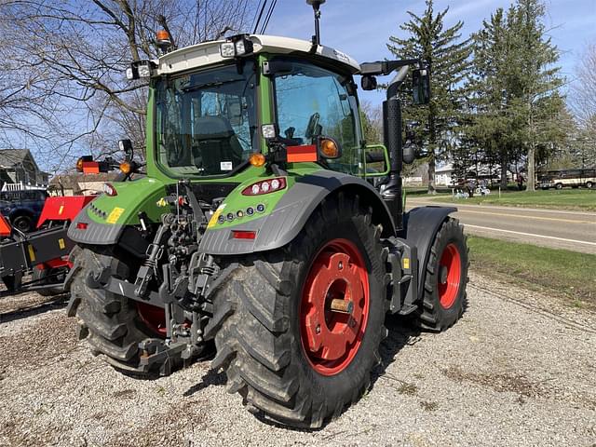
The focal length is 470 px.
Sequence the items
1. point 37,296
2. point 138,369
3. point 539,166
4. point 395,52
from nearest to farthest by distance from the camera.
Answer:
1. point 138,369
2. point 37,296
3. point 395,52
4. point 539,166

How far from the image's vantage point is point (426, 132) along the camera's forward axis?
4209 centimetres

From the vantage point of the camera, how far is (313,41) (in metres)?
3.56

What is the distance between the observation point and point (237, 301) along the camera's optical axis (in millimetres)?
2736

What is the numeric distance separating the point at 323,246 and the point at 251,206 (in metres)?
0.57

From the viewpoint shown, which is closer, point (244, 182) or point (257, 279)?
point (257, 279)

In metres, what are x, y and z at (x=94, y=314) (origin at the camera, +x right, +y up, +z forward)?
(-1.49, -0.66, 3.40)

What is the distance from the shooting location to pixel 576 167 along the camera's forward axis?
5438cm

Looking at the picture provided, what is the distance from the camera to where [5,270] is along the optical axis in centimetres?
528

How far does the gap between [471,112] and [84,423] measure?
4390cm

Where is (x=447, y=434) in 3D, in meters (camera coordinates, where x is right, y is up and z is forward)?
(0.92, -1.30, 2.87)

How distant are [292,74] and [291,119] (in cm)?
35

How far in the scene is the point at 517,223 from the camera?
610 inches

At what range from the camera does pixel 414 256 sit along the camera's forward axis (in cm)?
423

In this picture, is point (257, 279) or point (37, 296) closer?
point (257, 279)

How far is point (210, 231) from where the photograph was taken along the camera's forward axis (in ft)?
9.52

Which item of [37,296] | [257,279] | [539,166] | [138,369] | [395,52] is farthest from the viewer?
[539,166]

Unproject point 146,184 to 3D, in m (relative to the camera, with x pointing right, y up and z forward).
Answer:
(-1.23, 0.31, 3.78)

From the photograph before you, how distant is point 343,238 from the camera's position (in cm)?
328

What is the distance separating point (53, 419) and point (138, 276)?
1.14 m

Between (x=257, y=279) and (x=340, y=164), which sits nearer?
(x=257, y=279)

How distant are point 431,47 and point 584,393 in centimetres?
4184

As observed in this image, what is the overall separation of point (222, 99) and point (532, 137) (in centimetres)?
3946
